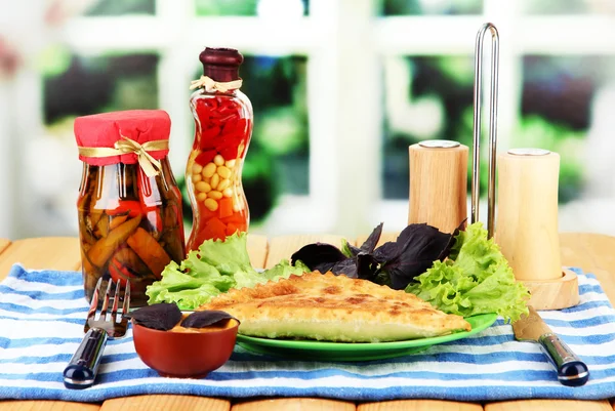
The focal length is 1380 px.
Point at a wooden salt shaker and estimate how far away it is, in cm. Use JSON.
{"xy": [534, 227], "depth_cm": 111.9}
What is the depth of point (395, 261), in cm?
106.3
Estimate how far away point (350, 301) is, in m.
0.965
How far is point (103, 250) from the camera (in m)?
1.088
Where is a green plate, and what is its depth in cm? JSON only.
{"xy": [356, 346], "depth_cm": 93.2}
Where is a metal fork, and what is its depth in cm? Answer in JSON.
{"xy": [97, 336], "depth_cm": 97.3}
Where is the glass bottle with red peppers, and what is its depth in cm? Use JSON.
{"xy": [218, 148], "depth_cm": 115.6}
